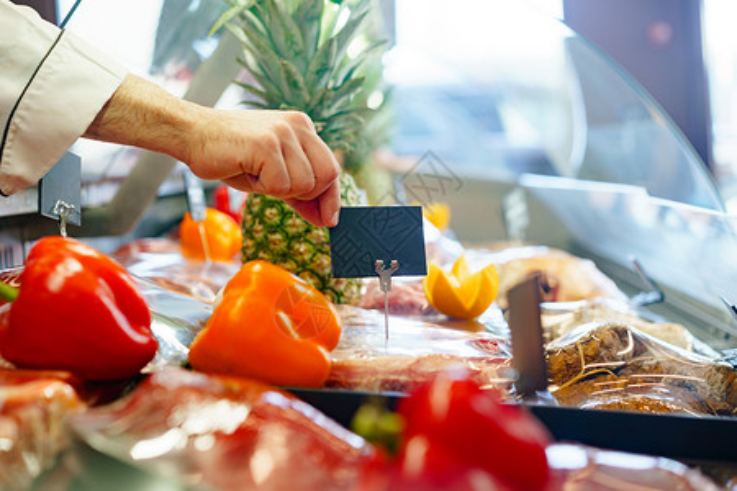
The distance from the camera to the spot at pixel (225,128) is 729 mm.
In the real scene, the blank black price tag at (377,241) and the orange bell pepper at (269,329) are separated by 141 mm, point to point.
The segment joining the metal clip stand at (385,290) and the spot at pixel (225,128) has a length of 172 mm.
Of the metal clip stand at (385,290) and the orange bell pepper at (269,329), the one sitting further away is the metal clip stand.
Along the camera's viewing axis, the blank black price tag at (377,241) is 774 mm out.
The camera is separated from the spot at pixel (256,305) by 679 mm.
